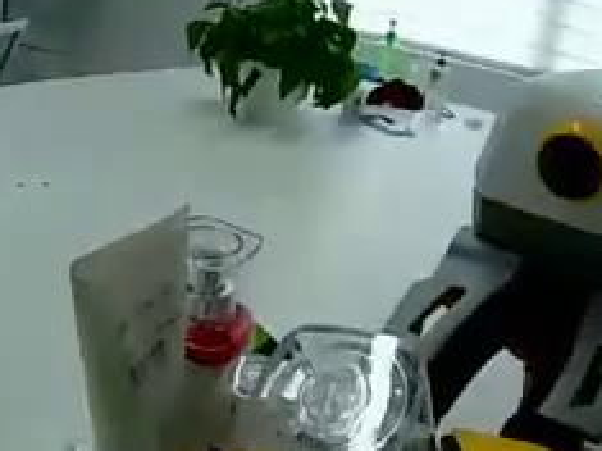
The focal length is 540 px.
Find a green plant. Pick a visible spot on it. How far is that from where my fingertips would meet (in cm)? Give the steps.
Where the fingertips would meet: at (340, 400), depth: about 12.4 cm
Green plant: at (295, 37), depth: about 103.1 cm
Ahead = object depth - fingertip depth = 103.1 - 12.4 = 90.7 cm
Right of the fingertips: about -10.5 cm
Down from the fingertips: about -35.1 cm
Distance = sqrt(ahead^2 + right^2 + down^2) = sqrt(90.7^2 + (-10.5)^2 + (-35.1)^2) = 97.8 cm
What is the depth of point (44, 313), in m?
0.381
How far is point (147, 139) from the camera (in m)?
0.878
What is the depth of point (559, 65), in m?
2.318
